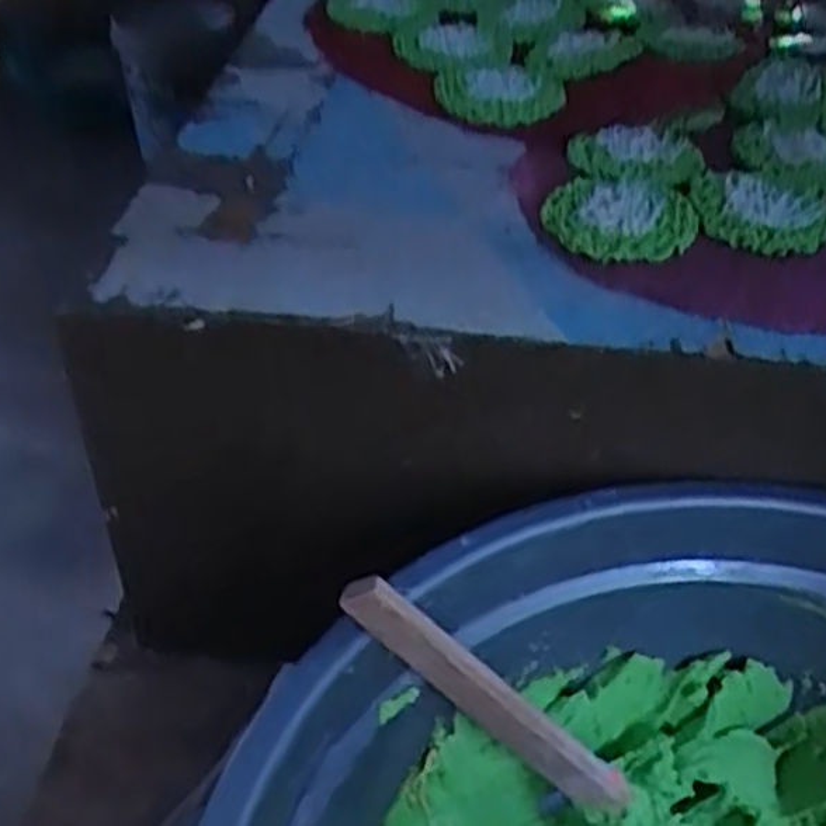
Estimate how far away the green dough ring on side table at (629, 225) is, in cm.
51.3
